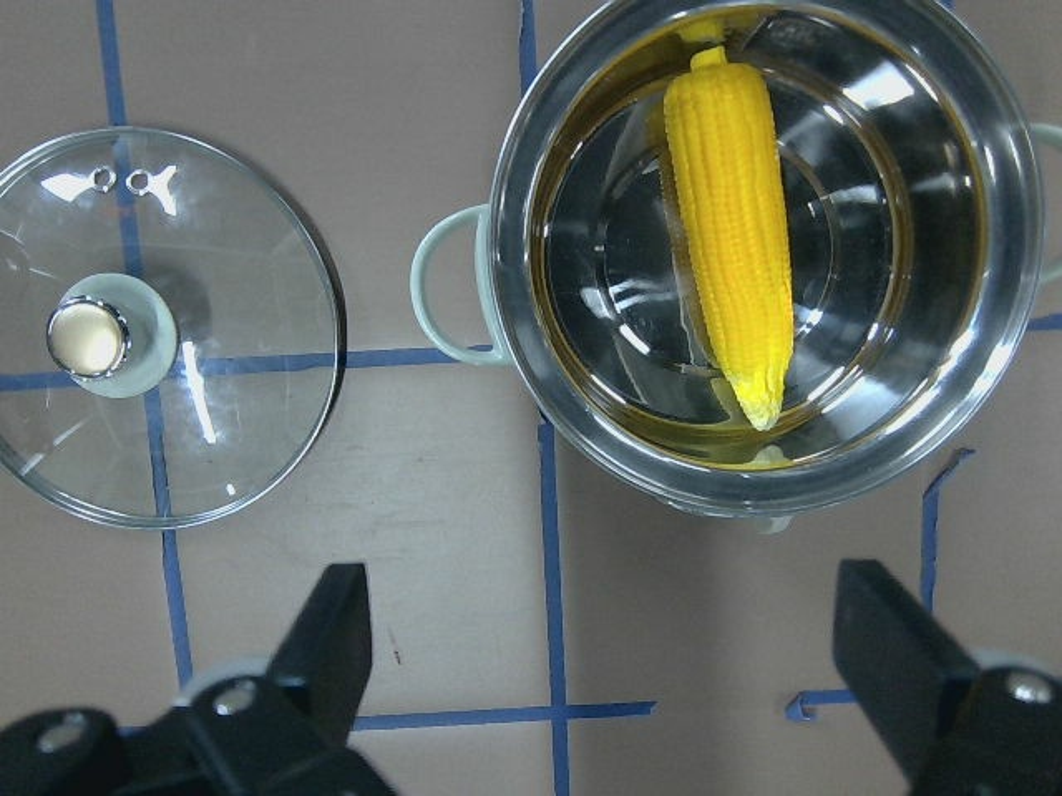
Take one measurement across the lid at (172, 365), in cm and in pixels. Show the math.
True size ≈ 23.5 cm
Edge pixels: (172, 133), (172, 526)
Size in the image = 526 − 133 = 393 px
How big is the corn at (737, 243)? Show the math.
True size ≈ 18.6 cm
Edge pixels: (707, 50), (767, 428)
Size in the image = √((767 − 707)² + (428 − 50)²) = 383 px
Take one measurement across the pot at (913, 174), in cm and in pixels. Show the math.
True size ≈ 23.6 cm
Edge pixels: (540, 75), (991, 389)
Size in the image = √((991 − 540)² + (389 − 75)²) = 550 px
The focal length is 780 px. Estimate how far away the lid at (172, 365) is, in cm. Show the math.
Distance = focal length × true size / size in the image = 780 × 23.5 / 393 = 46.6 cm
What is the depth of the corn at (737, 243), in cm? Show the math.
Distance = focal length × true size / size in the image = 780 × 18.6 / 383 = 37.9 cm
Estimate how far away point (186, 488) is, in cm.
47.7
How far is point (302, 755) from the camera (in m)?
0.084
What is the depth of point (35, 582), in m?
0.486
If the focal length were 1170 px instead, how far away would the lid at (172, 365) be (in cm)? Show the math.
Distance = focal length × true size / size in the image = 1170 × 23.5 / 393 = 70.0 cm
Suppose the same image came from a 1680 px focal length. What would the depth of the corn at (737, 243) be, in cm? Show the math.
Distance = focal length × true size / size in the image = 1680 × 18.6 / 383 = 81.6 cm
